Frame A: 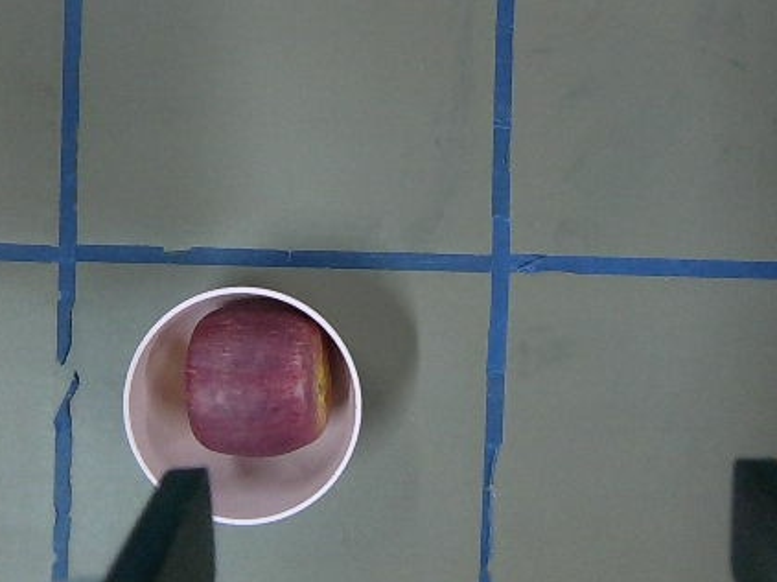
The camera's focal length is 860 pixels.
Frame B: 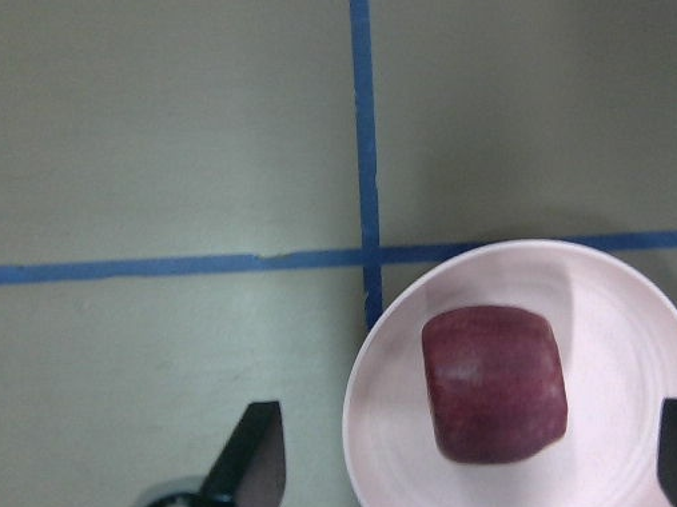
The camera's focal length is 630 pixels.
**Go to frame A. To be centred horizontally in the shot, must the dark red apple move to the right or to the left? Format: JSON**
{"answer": "right"}

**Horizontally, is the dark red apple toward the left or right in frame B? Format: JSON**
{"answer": "right"}

